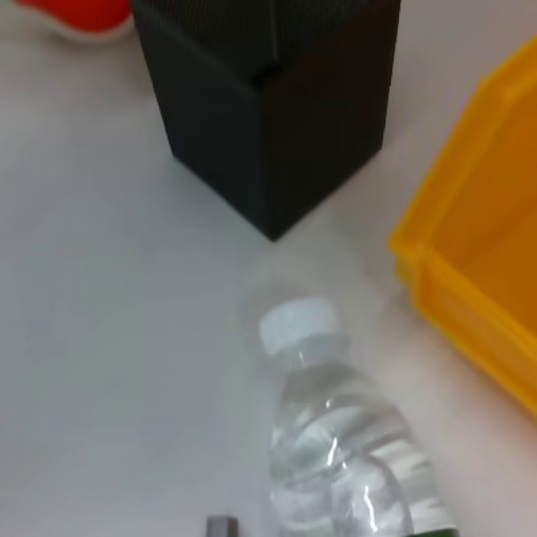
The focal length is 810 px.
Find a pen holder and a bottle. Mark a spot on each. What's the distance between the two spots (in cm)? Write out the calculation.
Pen holder: at (272, 90), depth ≈ 27.0 cm
Bottle: at (367, 529), depth ≈ 26.6 cm
Difference in the image plane ≈ 14.8 cm
Depth difference = 27.0 - 26.6 = 0.4 cm
Straight-line distance = √(difference in the image plane² + depth difference²) = √(14.8² + 0.4²) = 14.8 cm
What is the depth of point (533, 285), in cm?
34.4
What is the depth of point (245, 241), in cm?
36.9
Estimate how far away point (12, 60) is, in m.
0.423
